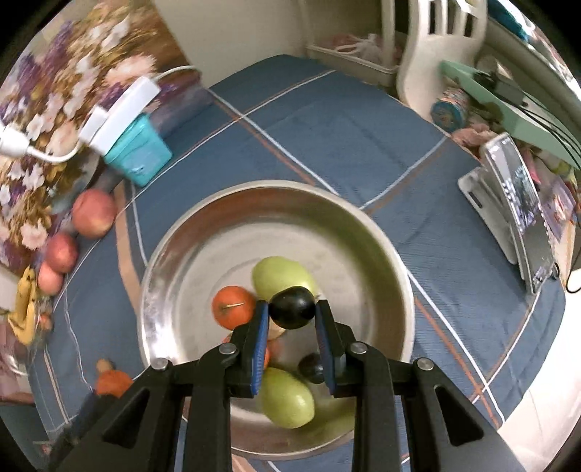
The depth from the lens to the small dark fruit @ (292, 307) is 11.1 cm.
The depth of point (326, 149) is 21.9 cm.
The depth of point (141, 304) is 16.7 cm.
